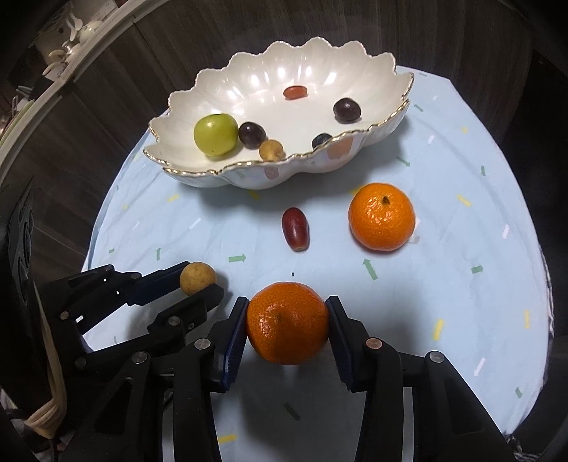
Q1. Distance of the spot at pixel 228,338 from the lens?
A) 8.2 cm
B) 4.3 cm
A1. A) 8.2 cm

Q2. How far away does the green fruit located at 216,134 sit from the point where this was shot?
A) 18.7 cm
B) 8.5 cm
C) 40.9 cm
D) 3.9 cm
A2. A) 18.7 cm

Q3. Checking: how far is the red oval fruit located at 295,228 from the green fruit located at 216,134?
A) 12.6 cm
B) 17.7 cm
A3. A) 12.6 cm

Q4. What distance separates the spot at pixel 203,261 from the camera?
A) 8.3 cm
B) 3.9 cm
C) 17.7 cm
A4. C) 17.7 cm

Q5. The scalloped white bowl located at 319,161 is how far from the camera?
A) 13.2 cm
B) 23.7 cm
C) 42.4 cm
D) 7.4 cm
A5. A) 13.2 cm

Q6. How much distance separates the camera from the spot at pixel 309,260?
A) 15.7 cm
B) 8.6 cm
C) 28.7 cm
D) 4.7 cm
A6. A) 15.7 cm

